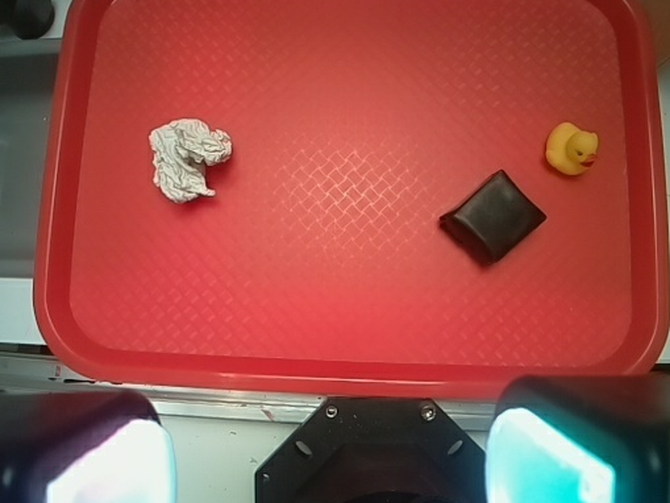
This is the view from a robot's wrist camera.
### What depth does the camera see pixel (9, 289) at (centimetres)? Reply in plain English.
The camera is separated from pixel (9, 289) by 29.1 centimetres.

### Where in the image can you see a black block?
(491, 216)

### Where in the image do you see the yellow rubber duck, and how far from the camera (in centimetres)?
(573, 148), 28.5 centimetres

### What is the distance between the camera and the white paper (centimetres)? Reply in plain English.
The white paper appears at a camera distance of 27.5 centimetres.

